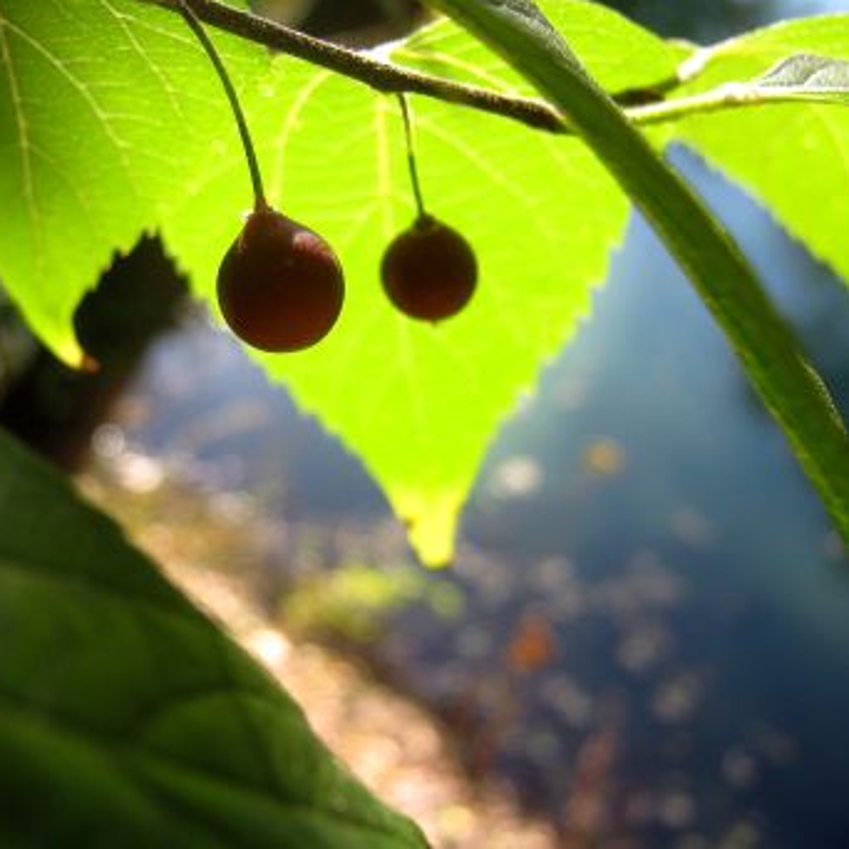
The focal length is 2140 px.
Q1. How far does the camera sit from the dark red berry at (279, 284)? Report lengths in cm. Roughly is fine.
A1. It's about 12 cm away.

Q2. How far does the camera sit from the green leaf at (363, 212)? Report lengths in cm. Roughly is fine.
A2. It's about 15 cm away.

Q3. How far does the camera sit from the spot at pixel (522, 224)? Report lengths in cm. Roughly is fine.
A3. It's about 15 cm away.

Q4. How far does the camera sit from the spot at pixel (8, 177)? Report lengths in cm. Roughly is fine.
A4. It's about 13 cm away.

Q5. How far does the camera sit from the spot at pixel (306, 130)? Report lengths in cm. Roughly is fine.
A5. It's about 14 cm away.

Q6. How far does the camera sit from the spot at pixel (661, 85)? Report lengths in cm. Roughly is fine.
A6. It's about 14 cm away.

